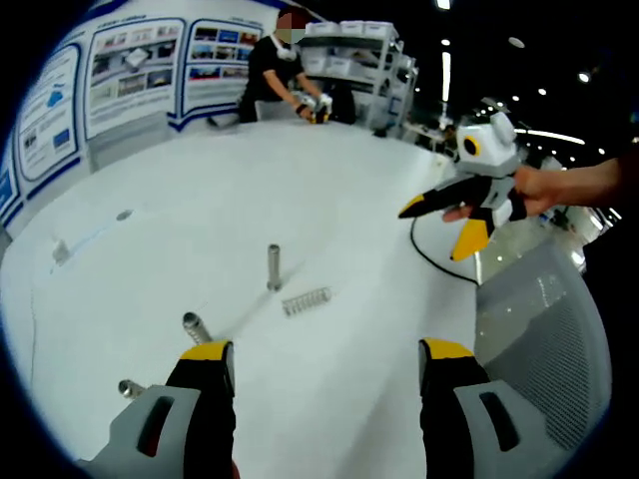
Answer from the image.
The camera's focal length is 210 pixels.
Query: Point (x=183, y=130) closer than the bare pin @ (x=275, y=265)? Reply YES or NO.
Result: NO
Query: So how far away from us is point (x=333, y=417) in this picture? Round it.
Result: 13 cm
Query: How far back from the lens is the loose spring @ (x=307, y=300)? Round it.
Result: 22 cm
